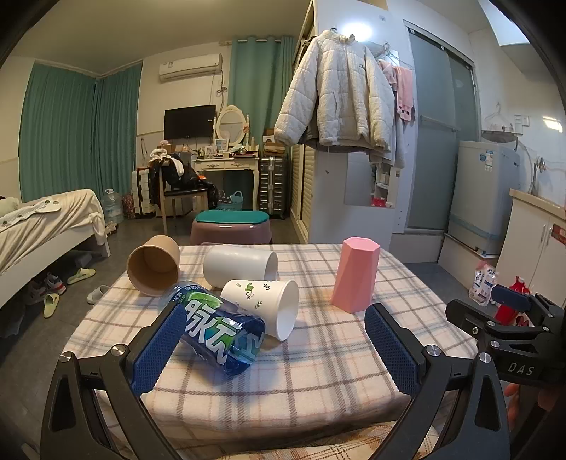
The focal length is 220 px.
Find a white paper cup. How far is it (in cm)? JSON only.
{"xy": [226, 262], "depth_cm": 31.3}
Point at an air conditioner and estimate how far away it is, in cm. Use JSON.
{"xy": [209, 64], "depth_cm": 204.0}
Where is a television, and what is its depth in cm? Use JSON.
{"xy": [185, 122], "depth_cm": 240.5}
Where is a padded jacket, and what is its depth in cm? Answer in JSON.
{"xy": [339, 72], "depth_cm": 88.4}
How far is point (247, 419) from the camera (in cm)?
14.7
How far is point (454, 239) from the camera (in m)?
1.32
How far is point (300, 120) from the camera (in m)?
0.95
